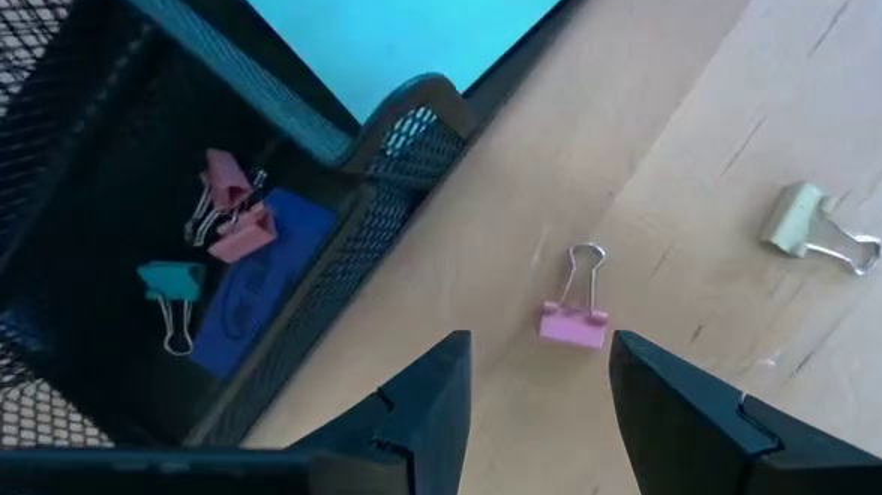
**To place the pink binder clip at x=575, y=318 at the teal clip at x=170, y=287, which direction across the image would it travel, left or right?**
left

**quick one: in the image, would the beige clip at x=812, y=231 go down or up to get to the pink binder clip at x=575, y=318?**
down

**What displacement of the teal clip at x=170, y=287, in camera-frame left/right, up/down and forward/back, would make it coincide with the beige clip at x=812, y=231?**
right 16.2 centimetres, up 1.4 centimetres, back 1.0 centimetres

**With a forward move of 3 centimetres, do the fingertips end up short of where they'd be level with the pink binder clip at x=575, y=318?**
no

